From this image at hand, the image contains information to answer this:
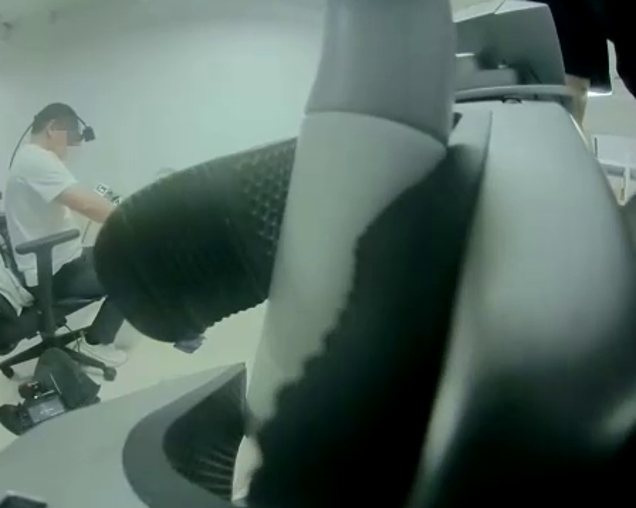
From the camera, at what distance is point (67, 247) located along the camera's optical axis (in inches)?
18.59

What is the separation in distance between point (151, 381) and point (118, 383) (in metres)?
0.164

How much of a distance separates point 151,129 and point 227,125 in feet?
2.125

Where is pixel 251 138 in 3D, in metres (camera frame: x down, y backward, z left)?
(-0.986, -1.610, 0.520)

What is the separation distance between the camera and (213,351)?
40.84 inches

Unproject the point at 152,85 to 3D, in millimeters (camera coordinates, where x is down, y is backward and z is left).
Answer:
(-1418, -1129, 1259)

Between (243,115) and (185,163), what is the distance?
0.639 meters

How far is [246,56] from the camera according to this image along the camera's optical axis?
1370mm

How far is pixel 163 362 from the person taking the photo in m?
0.846

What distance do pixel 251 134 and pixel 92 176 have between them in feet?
4.754

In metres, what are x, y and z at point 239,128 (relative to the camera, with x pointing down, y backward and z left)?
(-1.061, -1.543, 0.613)

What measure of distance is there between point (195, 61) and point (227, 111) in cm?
55.0

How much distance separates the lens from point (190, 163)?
4.806 feet

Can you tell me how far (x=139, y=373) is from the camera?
2.378ft

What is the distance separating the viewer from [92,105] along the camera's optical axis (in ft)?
3.054

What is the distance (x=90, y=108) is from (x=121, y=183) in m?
0.775

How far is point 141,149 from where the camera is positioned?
1251 mm

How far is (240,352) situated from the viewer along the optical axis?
108.3 cm

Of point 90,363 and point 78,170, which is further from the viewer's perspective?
point 78,170

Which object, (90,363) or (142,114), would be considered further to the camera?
(142,114)
